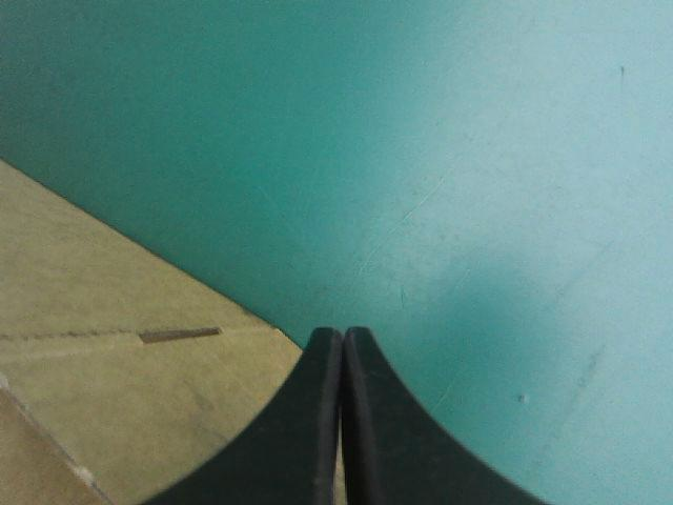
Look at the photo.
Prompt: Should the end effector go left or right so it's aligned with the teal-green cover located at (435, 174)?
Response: right

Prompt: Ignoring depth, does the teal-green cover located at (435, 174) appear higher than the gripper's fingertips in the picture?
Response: yes

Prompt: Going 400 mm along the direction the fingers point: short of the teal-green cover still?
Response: no

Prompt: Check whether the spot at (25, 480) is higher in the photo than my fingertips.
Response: no

